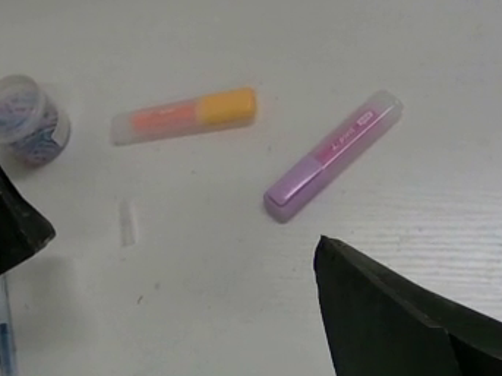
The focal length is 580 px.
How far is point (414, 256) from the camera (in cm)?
36.4
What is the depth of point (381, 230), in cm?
37.8
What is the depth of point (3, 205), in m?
0.325
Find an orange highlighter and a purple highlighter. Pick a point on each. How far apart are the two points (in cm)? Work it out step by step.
Orange highlighter: at (220, 110), depth: about 43.7 cm
Purple highlighter: at (363, 128), depth: about 39.9 cm
Gap in the image plane: about 9.8 cm
Depth gap = 43.7 - 39.9 = 3.8 cm
Straight-line distance = sqrt(gap in the image plane^2 + depth gap^2) = sqrt(9.8^2 + 3.8^2) = 10.5 cm
